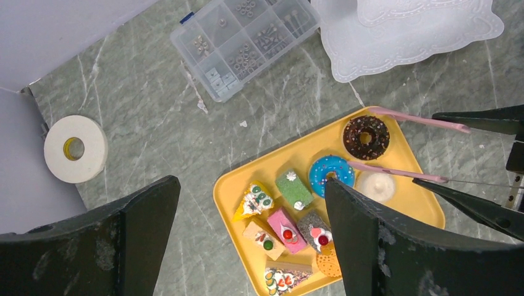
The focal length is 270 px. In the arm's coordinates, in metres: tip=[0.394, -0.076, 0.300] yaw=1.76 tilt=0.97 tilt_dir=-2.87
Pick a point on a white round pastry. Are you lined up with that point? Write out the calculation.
White round pastry: at (376, 185)
Going straight down, the gripper lands at: (281, 174)
Offset right in the image ~ 0.139 m
Offset up in the image ~ -0.014 m
Image right, in the arm's axes = (cos(yaw), sin(yaw)) = (cos(1.76), sin(1.76)) = (-0.188, 0.982)
Image up, in the arm's axes = (-sin(yaw), cos(yaw)) = (-0.982, -0.188)
Move = offset right * image right + offset up * image up = 0.139 * (-0.188, 0.982) + (-0.014) * (-0.982, -0.188) = (-0.012, 0.139) m
New position = tip + move = (0.394, -0.076) + (-0.012, 0.139) = (0.382, 0.063) m
Distance to move = sqrt((-0.012)**2 + 0.139**2) = 0.140 m
Lined up (within 0.02 m)? 0.140 >= 0.02, so no
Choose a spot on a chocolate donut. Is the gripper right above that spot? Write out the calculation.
Chocolate donut: at (366, 137)
Going straight down, the gripper lands at: (281, 174)
Offset right in the image ~ 0.127 m
Offset up in the image ~ 0.056 m
Image right, in the arm's axes = (cos(yaw), sin(yaw)) = (cos(1.76), sin(1.76)) = (-0.188, 0.982)
Image up, in the arm's axes = (-sin(yaw), cos(yaw)) = (-0.982, -0.188)
Move = offset right * image right + offset up * image up = 0.127 * (-0.188, 0.982) + 0.056 * (-0.982, -0.188) = (-0.079, 0.114) m
New position = tip + move = (0.394, -0.076) + (-0.079, 0.114) = (0.315, 0.038) m
Distance to move = sqrt((-0.079)**2 + 0.114**2) = 0.139 m
Lined up (within 0.02 m)? 0.139 >= 0.02, so no
